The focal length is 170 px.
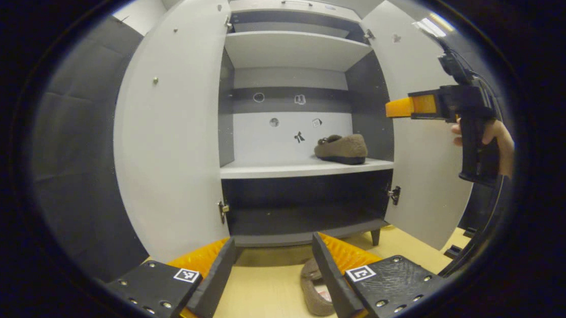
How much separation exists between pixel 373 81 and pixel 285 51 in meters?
0.321

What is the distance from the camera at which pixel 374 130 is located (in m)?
0.475

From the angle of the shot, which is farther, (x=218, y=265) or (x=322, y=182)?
(x=322, y=182)

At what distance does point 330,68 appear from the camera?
0.571 metres

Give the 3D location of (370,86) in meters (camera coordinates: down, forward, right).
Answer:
(-0.278, 0.445, 0.306)

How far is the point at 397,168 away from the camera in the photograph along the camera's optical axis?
1.173 feet

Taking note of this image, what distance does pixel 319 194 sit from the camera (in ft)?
2.000

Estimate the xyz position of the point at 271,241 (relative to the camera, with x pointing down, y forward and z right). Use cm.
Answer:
(22.7, 34.6, -2.4)

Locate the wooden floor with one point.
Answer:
(258, 301)

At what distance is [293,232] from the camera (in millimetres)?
385

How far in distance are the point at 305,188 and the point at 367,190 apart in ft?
0.766

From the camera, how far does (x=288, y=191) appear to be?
588mm

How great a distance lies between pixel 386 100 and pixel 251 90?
1.610 ft

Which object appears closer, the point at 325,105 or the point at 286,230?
the point at 286,230

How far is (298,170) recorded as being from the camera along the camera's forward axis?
13.58 inches

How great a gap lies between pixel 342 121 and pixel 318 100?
0.141 m

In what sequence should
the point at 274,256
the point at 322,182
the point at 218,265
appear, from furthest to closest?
the point at 322,182 → the point at 274,256 → the point at 218,265

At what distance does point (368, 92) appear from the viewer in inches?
18.34
